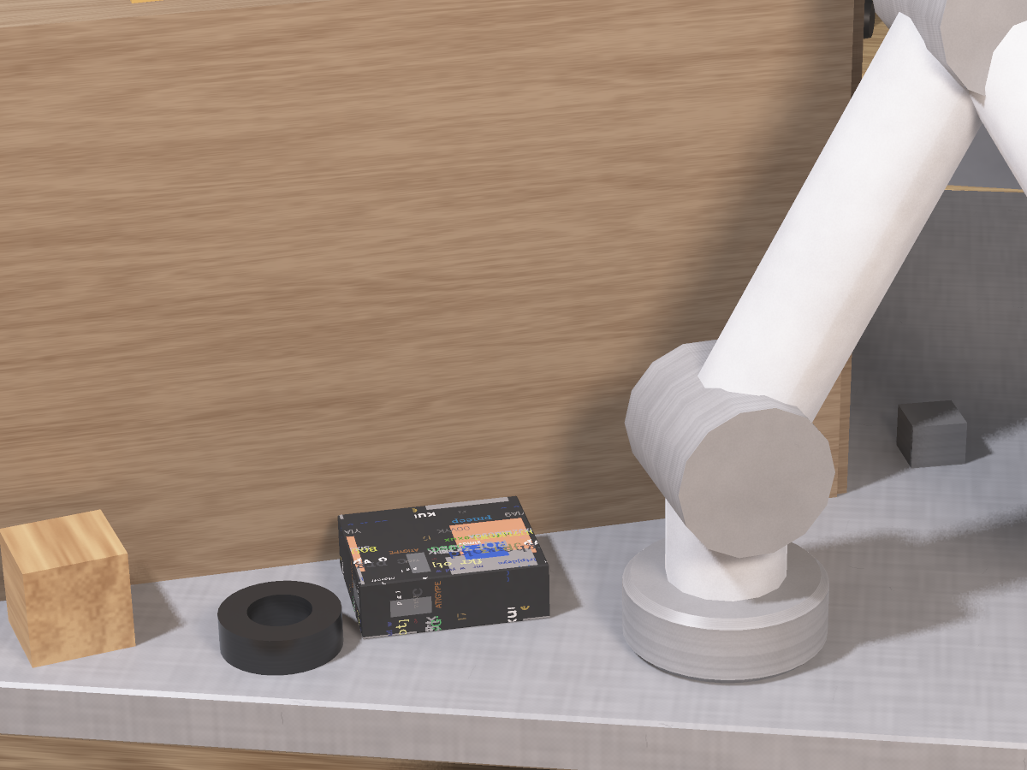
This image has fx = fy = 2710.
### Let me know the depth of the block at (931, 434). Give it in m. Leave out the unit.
1.48

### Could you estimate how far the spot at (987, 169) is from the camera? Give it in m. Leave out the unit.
2.46

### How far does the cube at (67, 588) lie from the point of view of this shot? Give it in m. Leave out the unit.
1.30

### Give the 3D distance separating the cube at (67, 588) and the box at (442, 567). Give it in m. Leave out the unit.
0.18

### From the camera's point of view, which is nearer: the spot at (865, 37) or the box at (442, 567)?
box at (442, 567)

